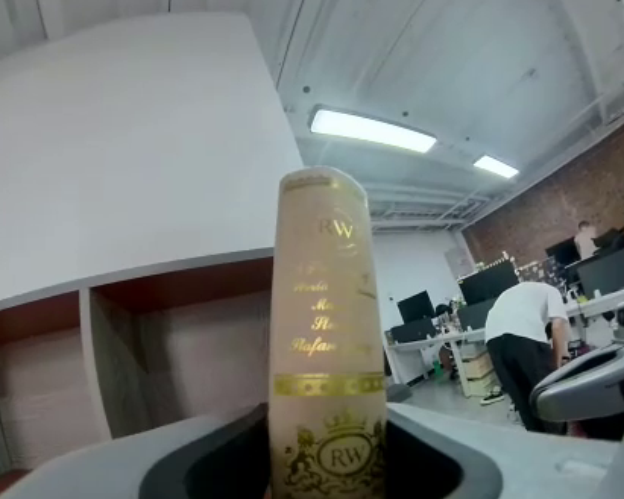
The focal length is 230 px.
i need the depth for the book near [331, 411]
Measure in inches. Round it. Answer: 3 inches
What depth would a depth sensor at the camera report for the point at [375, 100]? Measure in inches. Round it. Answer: 77 inches
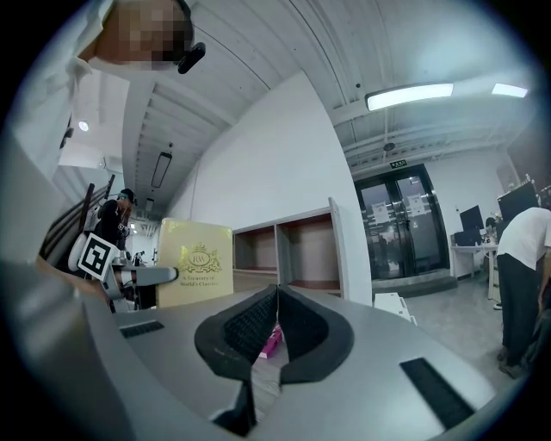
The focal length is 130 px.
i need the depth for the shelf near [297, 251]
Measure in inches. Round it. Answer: 25 inches
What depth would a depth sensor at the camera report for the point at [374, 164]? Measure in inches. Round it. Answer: 93 inches
